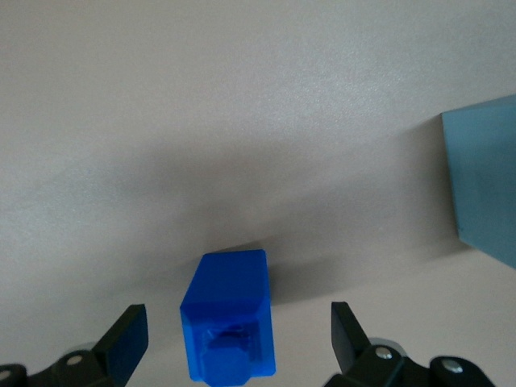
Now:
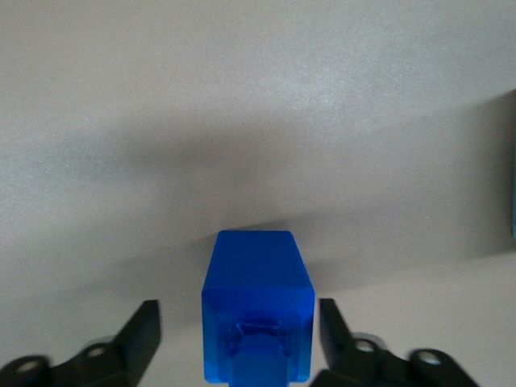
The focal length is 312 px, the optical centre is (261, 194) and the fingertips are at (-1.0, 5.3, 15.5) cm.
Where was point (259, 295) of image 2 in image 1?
[225, 305]
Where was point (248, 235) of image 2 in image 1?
[227, 255]
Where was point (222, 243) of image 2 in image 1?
[203, 264]
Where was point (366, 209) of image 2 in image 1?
[327, 225]
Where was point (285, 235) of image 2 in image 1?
[258, 253]
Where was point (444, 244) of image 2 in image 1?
[400, 250]
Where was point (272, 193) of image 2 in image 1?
[245, 218]
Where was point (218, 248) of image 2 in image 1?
[200, 269]
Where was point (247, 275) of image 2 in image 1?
[218, 290]
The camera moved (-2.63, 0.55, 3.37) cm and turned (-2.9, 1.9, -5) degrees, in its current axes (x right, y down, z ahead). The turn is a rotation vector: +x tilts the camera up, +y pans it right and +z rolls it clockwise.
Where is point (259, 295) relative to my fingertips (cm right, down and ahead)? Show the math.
In image 1: (225, 305)
Lens distortion: small
With the camera's turn undone = (225, 305) rotated by (2.9, -1.9, 5) degrees = (206, 284)
Disparity in x = 206 - 259 = -53 px
Pixels from centre = 206 - 261 = -55 px
Depth = (focal length × move right - pixels from centre × move ahead) / disparity = (312 × (-2.63) - (-55) × 3.37) / (-53) = (-820.56 - (-185.35)) / (-53) = -635.21 / (-53) = 12.0 cm
Right of the camera = (x - centre x) × depth / focal length = (259 - 261) × 12.0 / 312 = -0.1 cm
Down from the camera = (y - centre y) × depth / focal length = (295 - 194) × 12.0 / 312 = 3.9 cm
Offset = (right, down, depth) - fingertips = (-0.1, 3.9, 12.0) - (-1.0, 5.3, 15.5) = (0.9, -1.4, -3.5) cm
Between the fingers? no
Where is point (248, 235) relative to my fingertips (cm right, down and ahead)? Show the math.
In image 1: (227, 255)
Lens distortion: small
With the camera's turn undone = (227, 255) rotated by (2.9, -1.9, 5) degrees = (212, 235)
Disparity in x = 212 - 248 = -36 px
Pixels from centre = 212 - 261 = -49 px
Depth = (focal length × move right - pixels from centre × move ahead) / disparity = (312 × (-2.63) - (-49) × 3.37) / (-36) = (-820.56 - (-165.13)) / (-36) = -655.43 / (-36) = 18.2 cm
Right of the camera = (x - centre x) × depth / focal length = (248 - 261) × 18.2 / 312 = -0.8 cm
Down from the camera = (y - centre y) × depth / focal length = (235 - 194) × 18.2 / 312 = 2.4 cm
Offset = (right, down, depth) - fingertips = (-0.8, 2.4, 18.2) - (-1.0, 5.3, 15.5) = (0.2, -2.9, 2.7) cm
Between the fingers? no
